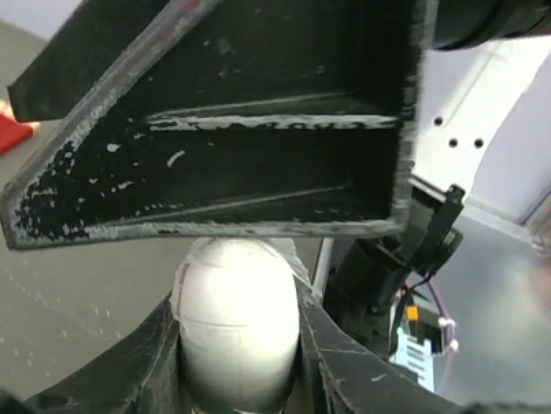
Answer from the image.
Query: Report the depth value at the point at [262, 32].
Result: 4.0 in
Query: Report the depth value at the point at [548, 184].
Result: 30.2 in
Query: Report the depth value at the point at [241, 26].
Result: 3.9 in
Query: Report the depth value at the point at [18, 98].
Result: 7.0 in
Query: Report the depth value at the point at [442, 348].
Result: 21.1 in
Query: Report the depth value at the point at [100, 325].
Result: 16.1 in
